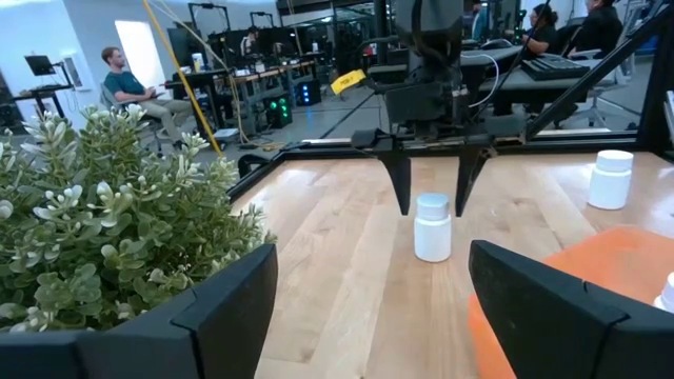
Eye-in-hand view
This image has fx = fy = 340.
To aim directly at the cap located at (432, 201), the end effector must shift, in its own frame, down.
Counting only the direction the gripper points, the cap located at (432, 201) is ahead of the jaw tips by 24.6 cm.
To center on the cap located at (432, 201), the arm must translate right.
